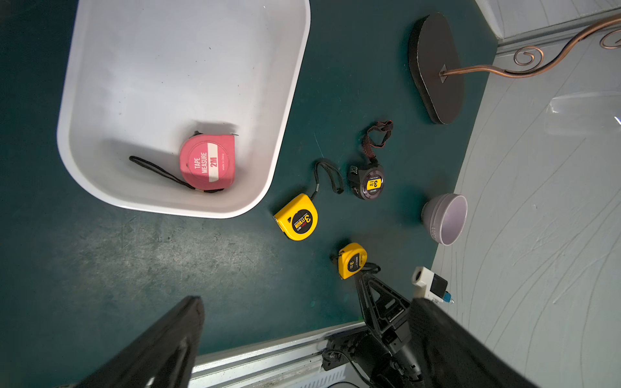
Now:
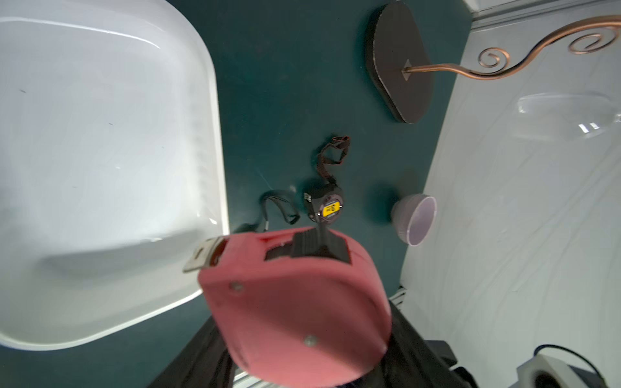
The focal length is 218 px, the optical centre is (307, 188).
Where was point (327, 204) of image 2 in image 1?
[370, 179]
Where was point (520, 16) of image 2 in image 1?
[543, 41]
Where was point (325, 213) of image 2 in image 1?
[368, 187]
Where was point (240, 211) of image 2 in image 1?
[295, 170]
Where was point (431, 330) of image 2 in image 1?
hidden
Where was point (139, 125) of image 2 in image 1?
[237, 73]
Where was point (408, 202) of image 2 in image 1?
[439, 200]
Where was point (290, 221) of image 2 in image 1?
[336, 191]
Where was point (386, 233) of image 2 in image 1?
[417, 232]
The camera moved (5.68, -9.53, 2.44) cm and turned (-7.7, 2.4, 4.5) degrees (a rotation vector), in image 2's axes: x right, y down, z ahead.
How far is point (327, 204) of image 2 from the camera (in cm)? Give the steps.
In image 1: (370, 179)
Lens distortion: small
Corrected for the turn = (370, 179) rotated by (7.7, -2.4, -4.5) degrees = (359, 145)
Shift in y = 145 − 204 = -59 px
Pixels from centre = 145 − 188 = -43 px
Depth = (focal length × move down − pixels from centre × move ahead) / shift = (218 × (-9.53) − (-43) × 2.44) / (-59) = (-2077.54 − (-104.92)) / (-59) = -1972.62 / (-59) = 33.4 cm
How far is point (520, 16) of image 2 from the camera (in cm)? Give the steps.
In image 1: (543, 41)
Lens distortion: small, but non-square pixels can throw off triangulation
Depth ≈ 46.6 cm
